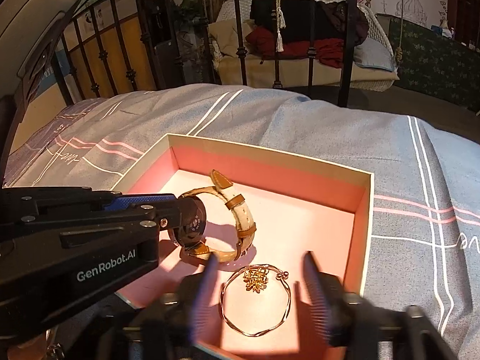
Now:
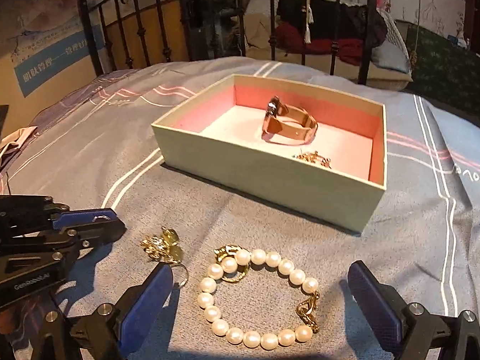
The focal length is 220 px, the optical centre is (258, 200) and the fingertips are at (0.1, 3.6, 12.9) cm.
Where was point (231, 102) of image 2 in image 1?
[172, 168]
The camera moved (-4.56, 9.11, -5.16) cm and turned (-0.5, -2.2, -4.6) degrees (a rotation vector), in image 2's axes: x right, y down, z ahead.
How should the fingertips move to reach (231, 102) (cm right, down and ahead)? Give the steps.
Match in image 1: (172, 168)
Lens distortion: too large to triangulate
Depth by eye ≈ 28.0 cm
Right of the camera ≈ -3.8 cm
Down from the camera ≈ -13.4 cm
Offset = (right, down, depth) - fingertips = (-3.8, -13.4, 28.0) - (0.1, 3.6, 12.9) = (-3.9, -17.0, 15.1) cm
Is that point where the fingertips would close? no
